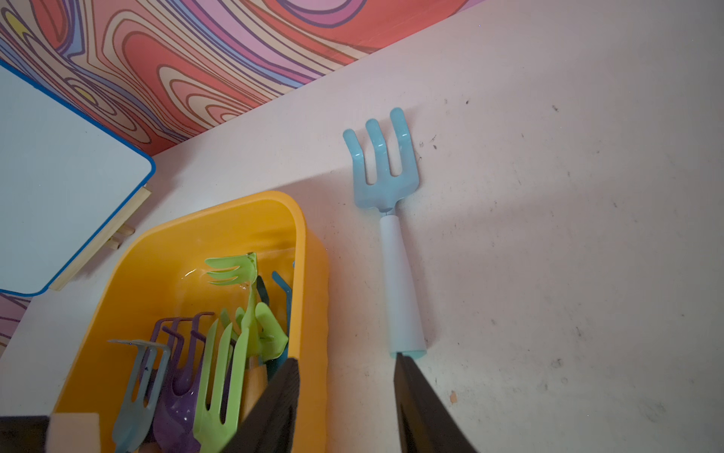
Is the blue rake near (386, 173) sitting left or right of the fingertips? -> right
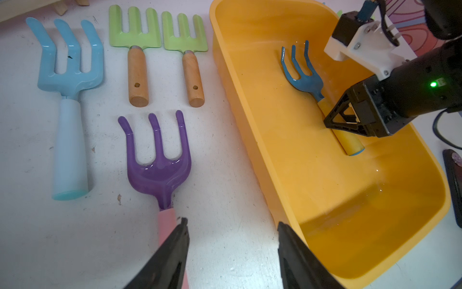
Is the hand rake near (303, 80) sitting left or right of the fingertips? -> right
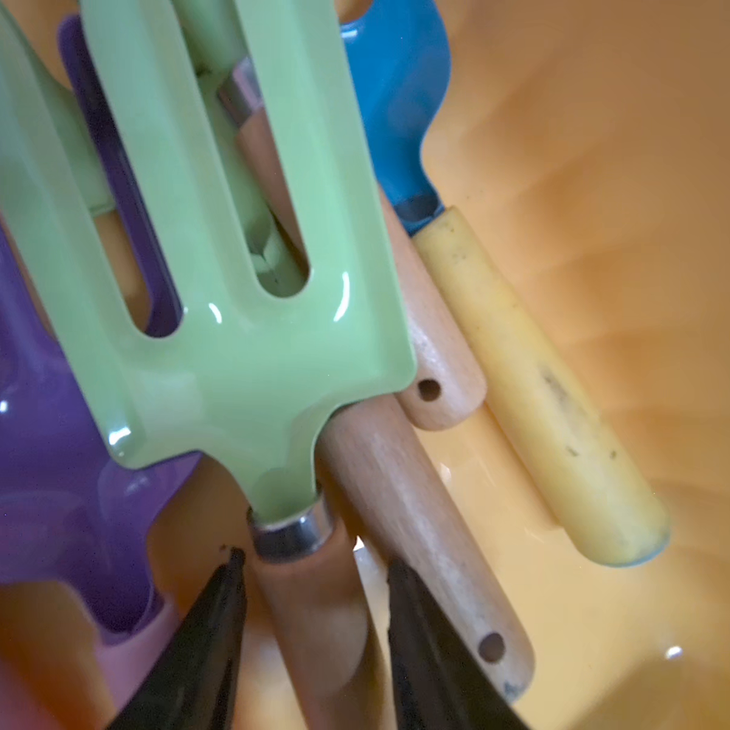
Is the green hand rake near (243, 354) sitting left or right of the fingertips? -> left
